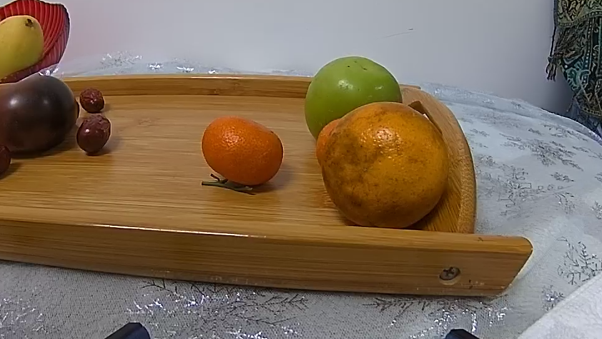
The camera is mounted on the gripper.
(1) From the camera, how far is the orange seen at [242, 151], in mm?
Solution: Roughly 216 mm from the viewpoint.
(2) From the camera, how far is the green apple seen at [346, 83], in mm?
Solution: Roughly 252 mm from the viewpoint.
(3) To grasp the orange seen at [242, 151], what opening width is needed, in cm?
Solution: Around 4.1 cm, I'd say.
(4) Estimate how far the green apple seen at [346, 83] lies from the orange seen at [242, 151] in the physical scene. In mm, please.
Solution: Somewhere around 78 mm.
